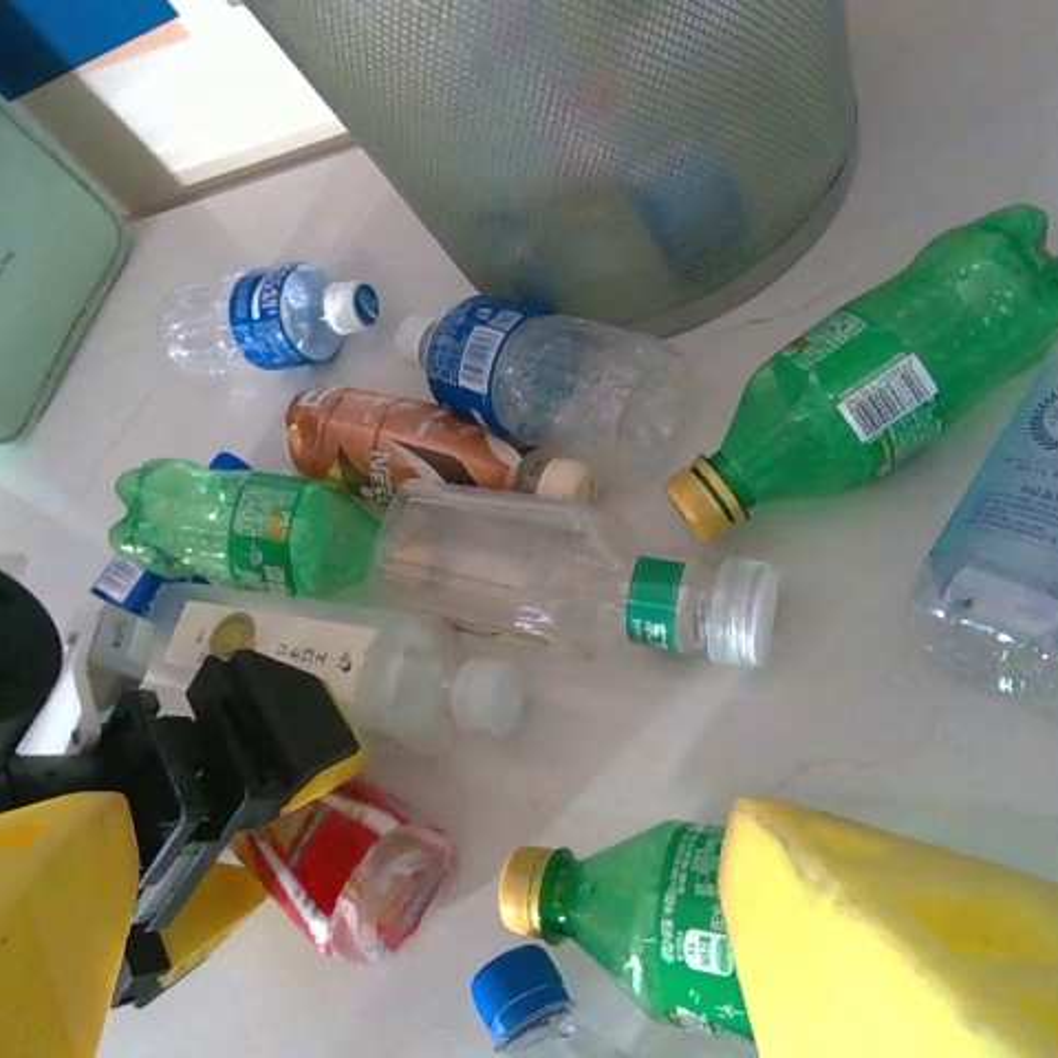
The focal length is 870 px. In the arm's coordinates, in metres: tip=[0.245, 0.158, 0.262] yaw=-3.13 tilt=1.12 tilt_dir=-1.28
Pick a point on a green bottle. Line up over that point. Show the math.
Green bottle: at (655, 915)
Spot straight below the gripper: (811, 1005)
Offset right in the image ≈ -0.030 m
Offset up in the image ≈ 0.020 m
Image right, in the arm's axes = (cos(yaw), sin(yaw)) = (cos(-3.13), sin(-3.13)) = (-1.000, -0.012)
Image up, in the arm's axes = (-sin(yaw), cos(yaw)) = (0.012, -1.000)
Move = offset right × image right + offset up × image up = -0.030 × (-1.000, -0.012) + 0.020 × (0.012, -1.000) = (0.030, -0.020) m
Goal = tip + move = (0.245, 0.158) + (0.030, -0.020) = (0.275, 0.138) m
Distance to move = √(0.030² + (-0.020)²) = 0.036 m
Lined up to begin with (within 0.02 m)? 0.036 ≥ 0.02, so no
